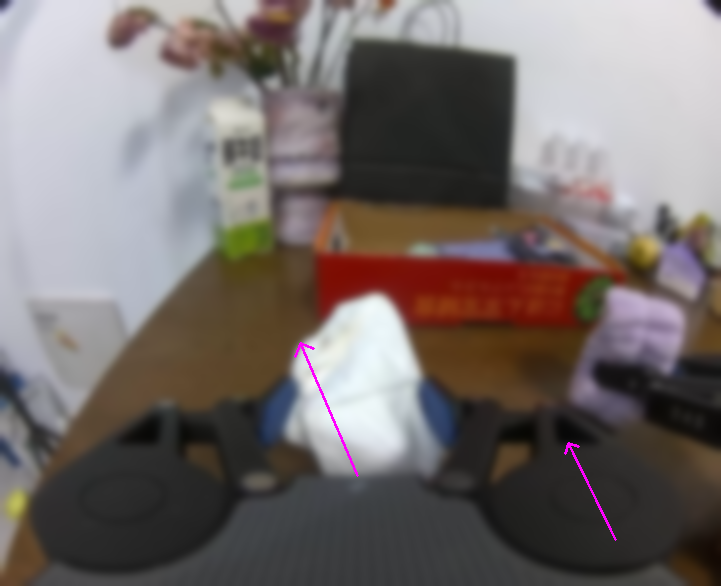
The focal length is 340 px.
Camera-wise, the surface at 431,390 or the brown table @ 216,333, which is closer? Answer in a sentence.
Of the brown table @ 216,333 and the surface at 431,390, the one nearer the lens is the surface at 431,390.
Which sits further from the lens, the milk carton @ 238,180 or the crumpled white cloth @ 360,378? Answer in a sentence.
Of the crumpled white cloth @ 360,378 and the milk carton @ 238,180, the one sitting further away is the milk carton.
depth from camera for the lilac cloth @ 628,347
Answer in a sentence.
The camera depth at the lilac cloth @ 628,347 is 15.1 centimeters.
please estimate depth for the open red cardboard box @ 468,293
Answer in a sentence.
The open red cardboard box @ 468,293 sits 28.7 centimeters from the camera.
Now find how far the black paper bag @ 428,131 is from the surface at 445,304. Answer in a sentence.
The surface at 445,304 and the black paper bag @ 428,131 sit about 28.7 centimeters from each other.
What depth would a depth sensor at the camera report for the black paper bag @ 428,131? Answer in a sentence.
By my estimate, the black paper bag @ 428,131 is 43.6 centimeters from the camera.
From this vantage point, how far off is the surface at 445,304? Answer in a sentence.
The surface at 445,304 has a depth from the camera of 29.3 centimeters.
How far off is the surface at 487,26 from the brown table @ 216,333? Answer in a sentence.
A string stretched from the brown table @ 216,333 to the surface at 487,26 would measure 66.5 centimeters.
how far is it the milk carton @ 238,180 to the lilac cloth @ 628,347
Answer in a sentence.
The 3D distance between the milk carton @ 238,180 and the lilac cloth @ 628,347 comes to 45.4 centimeters.
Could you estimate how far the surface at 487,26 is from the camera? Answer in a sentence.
The distance between the lens and the surface at 487,26 is 43.1 centimeters.
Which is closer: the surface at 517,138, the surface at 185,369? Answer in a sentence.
Looking at the surface at 517,138 and the surface at 185,369, what sits nearer the lens is the surface at 185,369.
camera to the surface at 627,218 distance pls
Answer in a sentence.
The surface at 627,218 sits 53.5 centimeters from the camera.
